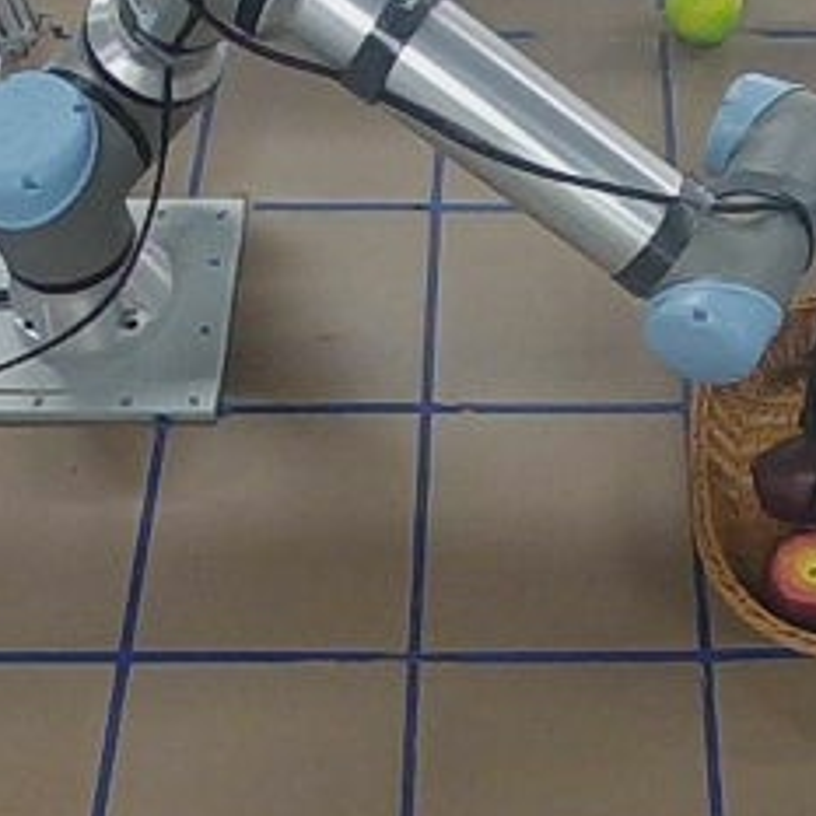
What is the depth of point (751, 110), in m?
0.833
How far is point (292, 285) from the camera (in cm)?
125.2
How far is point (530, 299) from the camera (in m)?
1.238
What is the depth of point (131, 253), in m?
1.130
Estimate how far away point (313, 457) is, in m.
1.155
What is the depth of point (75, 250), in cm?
108.7
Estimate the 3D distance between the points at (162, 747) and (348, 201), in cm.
57.2
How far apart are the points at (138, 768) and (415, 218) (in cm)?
58.7
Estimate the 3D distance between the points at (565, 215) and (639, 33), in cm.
73.4
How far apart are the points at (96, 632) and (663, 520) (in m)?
0.486
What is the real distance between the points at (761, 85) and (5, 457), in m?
0.737
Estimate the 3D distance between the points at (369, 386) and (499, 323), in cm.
13.8
